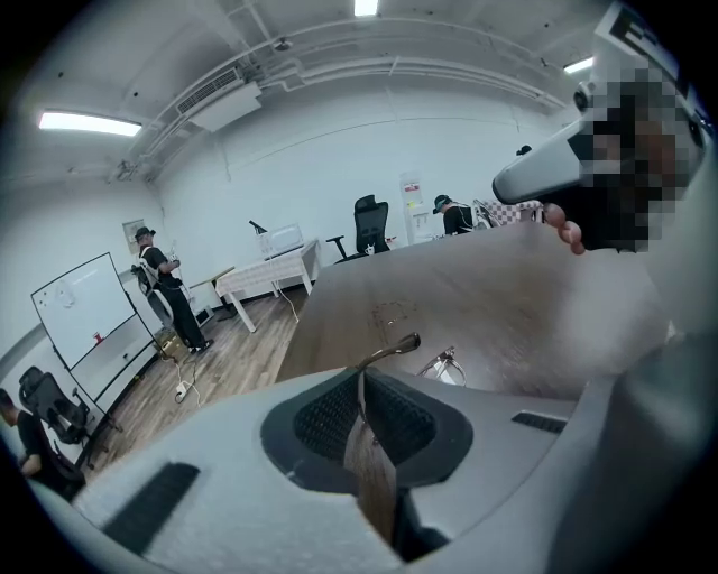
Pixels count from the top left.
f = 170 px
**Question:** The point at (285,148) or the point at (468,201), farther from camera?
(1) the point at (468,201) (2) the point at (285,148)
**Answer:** (1)

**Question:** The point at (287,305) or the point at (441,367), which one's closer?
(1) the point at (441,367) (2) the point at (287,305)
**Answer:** (1)

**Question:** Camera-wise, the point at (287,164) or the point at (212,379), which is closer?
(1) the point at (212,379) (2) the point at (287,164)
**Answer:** (1)

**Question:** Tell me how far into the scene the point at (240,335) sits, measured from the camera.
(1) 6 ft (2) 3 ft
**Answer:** (1)

